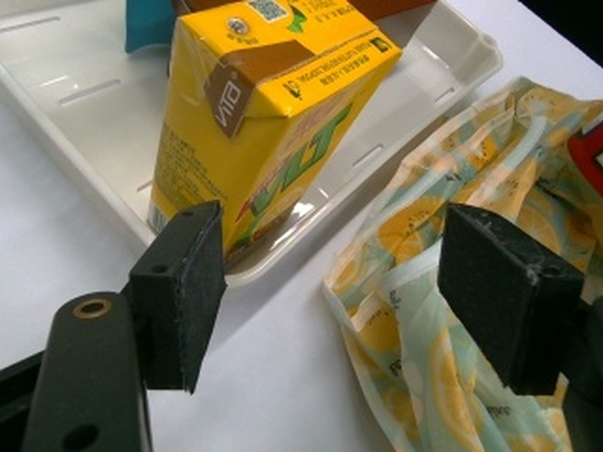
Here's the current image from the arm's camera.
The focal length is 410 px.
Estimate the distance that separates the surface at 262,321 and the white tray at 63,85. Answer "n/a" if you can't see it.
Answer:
Approx. 15.9 centimetres.
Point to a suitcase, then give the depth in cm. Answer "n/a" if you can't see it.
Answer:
n/a
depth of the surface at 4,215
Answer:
Approx. 17.0 centimetres.
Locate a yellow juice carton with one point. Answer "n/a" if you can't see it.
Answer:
270,121
